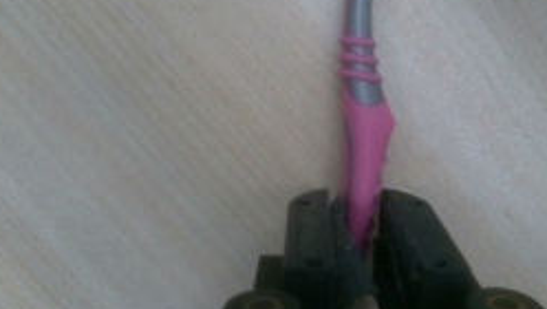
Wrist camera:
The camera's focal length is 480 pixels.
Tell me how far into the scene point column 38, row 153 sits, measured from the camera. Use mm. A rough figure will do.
about 122 millimeters

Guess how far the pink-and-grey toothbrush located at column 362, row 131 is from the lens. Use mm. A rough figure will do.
about 98 millimeters

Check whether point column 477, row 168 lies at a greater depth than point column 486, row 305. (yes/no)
yes

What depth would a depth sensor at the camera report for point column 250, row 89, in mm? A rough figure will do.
about 117 millimeters

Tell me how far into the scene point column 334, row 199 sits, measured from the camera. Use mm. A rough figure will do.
about 102 millimeters

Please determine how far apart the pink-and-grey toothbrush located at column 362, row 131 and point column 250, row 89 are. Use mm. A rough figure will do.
about 33 millimeters

